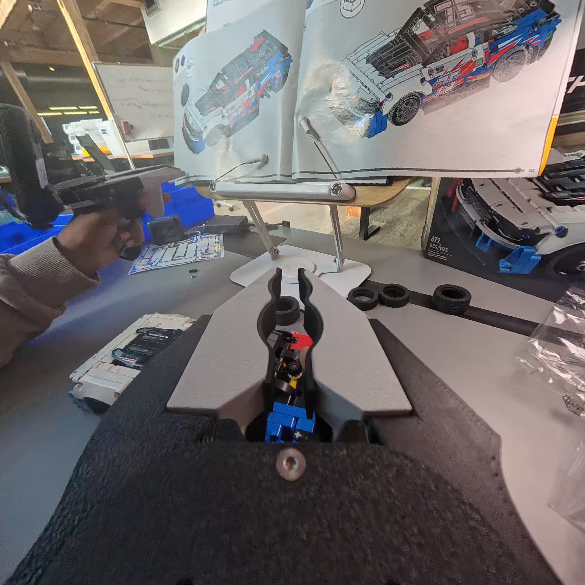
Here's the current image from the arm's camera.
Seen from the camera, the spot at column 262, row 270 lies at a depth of 47.1 cm.
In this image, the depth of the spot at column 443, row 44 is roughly 22.8 cm.
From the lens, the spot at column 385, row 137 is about 25.0 cm away.
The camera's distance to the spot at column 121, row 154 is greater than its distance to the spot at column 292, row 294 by 317.9 cm.
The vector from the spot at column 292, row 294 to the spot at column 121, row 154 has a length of 451.4 cm.
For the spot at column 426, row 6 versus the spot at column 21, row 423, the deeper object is the spot at column 21, row 423.
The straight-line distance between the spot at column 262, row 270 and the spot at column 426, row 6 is 37.5 cm.
